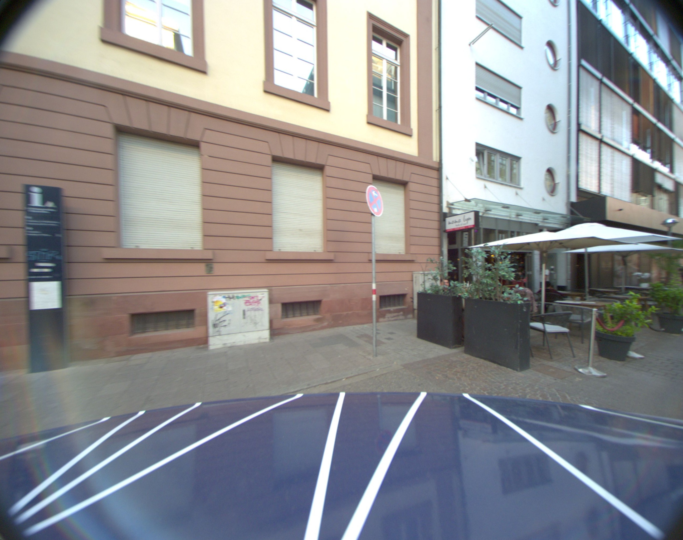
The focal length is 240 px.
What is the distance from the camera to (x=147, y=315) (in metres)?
4.33

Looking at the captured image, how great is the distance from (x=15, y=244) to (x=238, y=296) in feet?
10.7

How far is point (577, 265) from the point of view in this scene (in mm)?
11745

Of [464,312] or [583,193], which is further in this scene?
[583,193]

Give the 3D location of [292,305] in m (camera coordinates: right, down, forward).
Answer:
(-1.15, 0.76, 5.49)

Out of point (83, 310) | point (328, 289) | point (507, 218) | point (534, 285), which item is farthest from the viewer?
point (534, 285)

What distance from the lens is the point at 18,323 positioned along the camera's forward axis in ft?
12.0

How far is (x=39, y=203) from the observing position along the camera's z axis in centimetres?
354

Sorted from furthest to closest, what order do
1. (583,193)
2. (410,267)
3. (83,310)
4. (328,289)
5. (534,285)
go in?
(583,193) → (534,285) → (410,267) → (328,289) → (83,310)

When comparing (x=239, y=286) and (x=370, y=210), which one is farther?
(x=239, y=286)

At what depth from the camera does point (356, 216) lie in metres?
6.31

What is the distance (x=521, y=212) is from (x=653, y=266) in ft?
23.3

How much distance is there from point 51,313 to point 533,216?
14.3 m

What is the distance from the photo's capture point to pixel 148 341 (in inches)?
177

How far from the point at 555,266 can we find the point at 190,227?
15.1 m

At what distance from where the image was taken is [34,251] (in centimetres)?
354

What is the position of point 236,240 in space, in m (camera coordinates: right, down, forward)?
(-2.24, -0.68, 5.04)

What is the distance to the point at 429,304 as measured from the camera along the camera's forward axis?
4.81 m

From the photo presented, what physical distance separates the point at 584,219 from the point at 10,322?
16.5 meters

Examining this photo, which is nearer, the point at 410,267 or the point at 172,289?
the point at 172,289

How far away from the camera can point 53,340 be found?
364cm

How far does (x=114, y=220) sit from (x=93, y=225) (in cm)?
32

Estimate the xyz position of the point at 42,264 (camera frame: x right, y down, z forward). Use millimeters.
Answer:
(-4487, -117, 3581)
